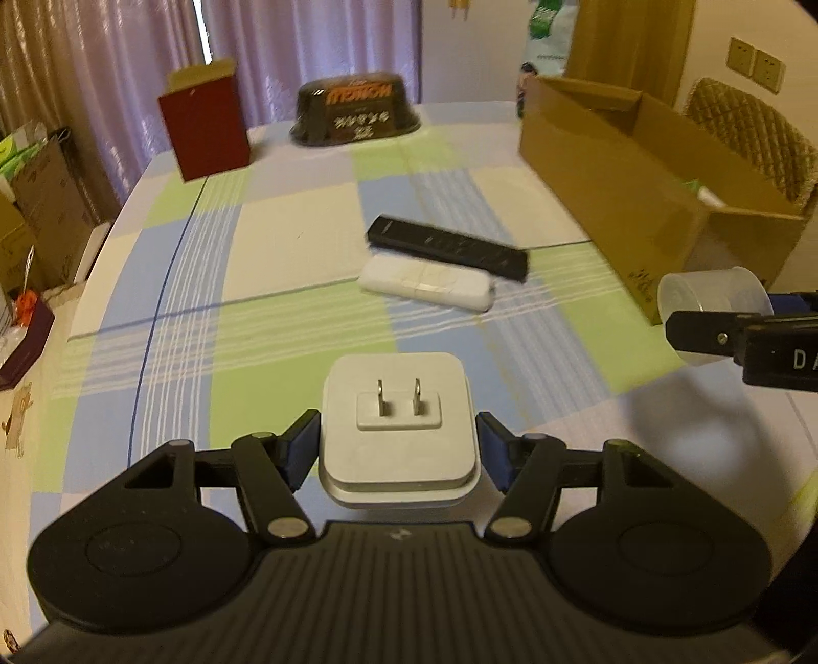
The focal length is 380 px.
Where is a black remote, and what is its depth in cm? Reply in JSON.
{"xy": [447, 247], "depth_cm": 33.9}
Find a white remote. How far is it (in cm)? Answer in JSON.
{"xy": [427, 283], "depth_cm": 30.9}
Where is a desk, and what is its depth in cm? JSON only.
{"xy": [286, 245], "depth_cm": 36.9}
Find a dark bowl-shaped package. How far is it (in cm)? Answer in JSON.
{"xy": [355, 115], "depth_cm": 49.9}
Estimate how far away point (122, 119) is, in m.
1.040
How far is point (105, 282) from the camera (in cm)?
34.3
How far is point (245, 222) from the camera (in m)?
0.398
